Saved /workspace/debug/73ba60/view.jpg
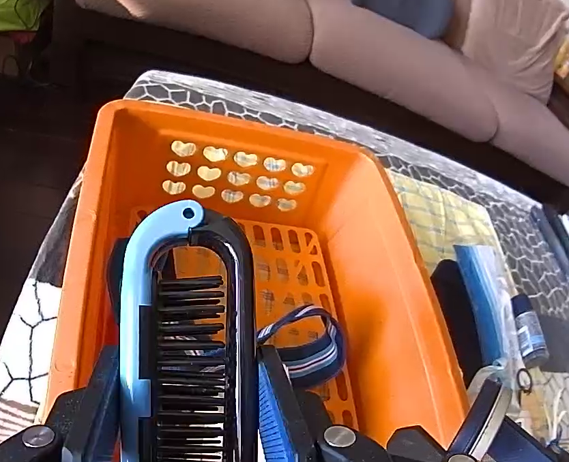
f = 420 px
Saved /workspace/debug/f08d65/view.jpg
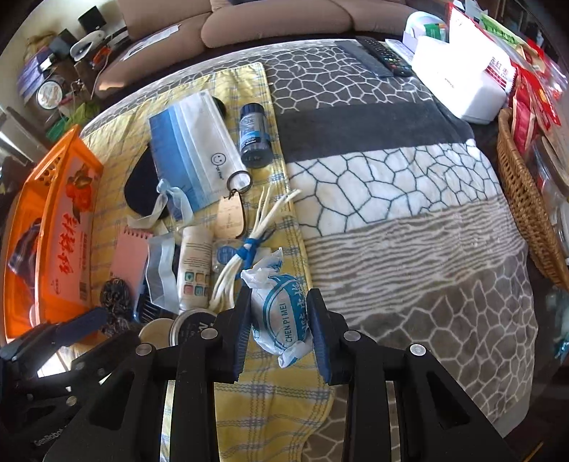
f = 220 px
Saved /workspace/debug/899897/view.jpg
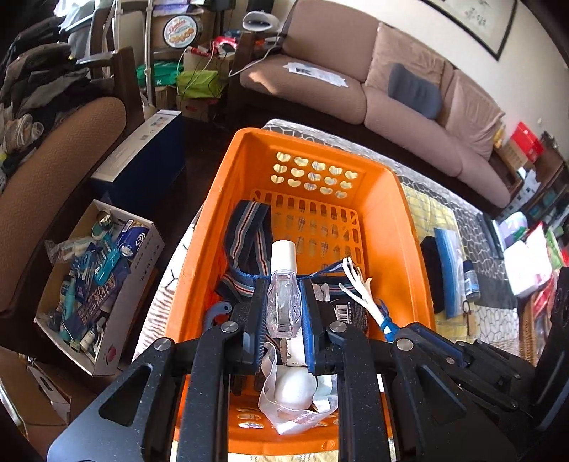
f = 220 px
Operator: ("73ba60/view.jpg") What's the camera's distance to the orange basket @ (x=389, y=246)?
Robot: 32.2cm
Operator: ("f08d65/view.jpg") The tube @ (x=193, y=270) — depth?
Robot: 18.3cm
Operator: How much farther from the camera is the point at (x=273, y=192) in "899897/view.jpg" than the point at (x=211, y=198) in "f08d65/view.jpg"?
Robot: 9.5cm
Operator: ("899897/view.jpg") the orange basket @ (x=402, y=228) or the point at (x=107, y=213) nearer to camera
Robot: the orange basket @ (x=402, y=228)
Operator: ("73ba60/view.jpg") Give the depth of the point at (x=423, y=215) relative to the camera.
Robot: 53.4cm
